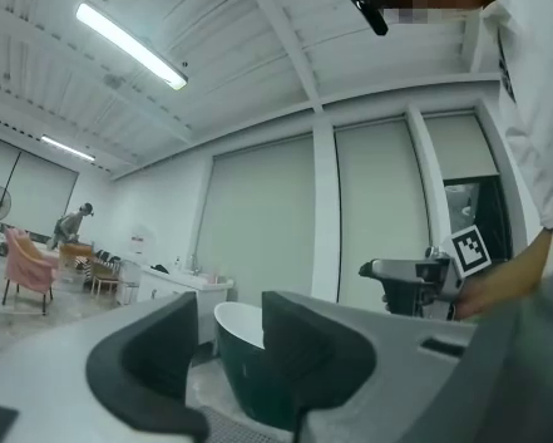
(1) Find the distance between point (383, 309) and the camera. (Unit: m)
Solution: 1.54m
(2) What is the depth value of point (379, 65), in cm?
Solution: 152cm
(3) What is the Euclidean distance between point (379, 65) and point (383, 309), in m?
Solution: 2.28m
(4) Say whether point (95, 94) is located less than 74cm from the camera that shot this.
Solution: no
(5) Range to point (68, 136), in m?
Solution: 2.00m
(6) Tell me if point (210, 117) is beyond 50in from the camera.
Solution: yes
